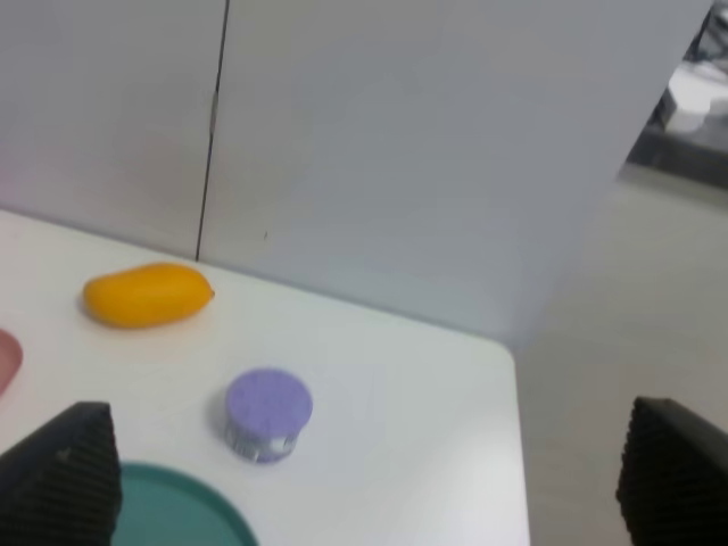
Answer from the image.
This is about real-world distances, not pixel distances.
The direct distance between the spot at pixel (480, 356) and the spot at pixel (89, 102) works out to fifty centimetres.
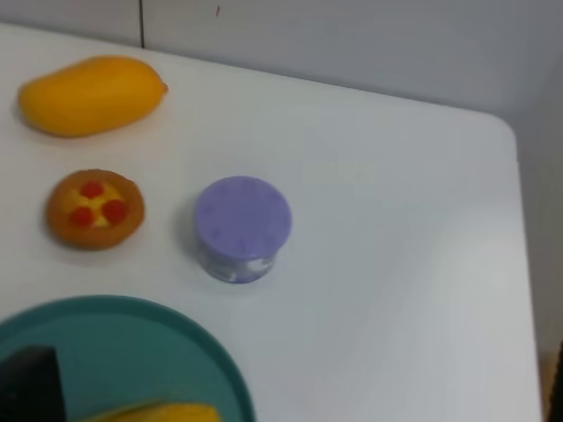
The direct distance between the spot at pixel (476, 90) and the spot at pixel (93, 127) works out to thirty-seven centimetres.
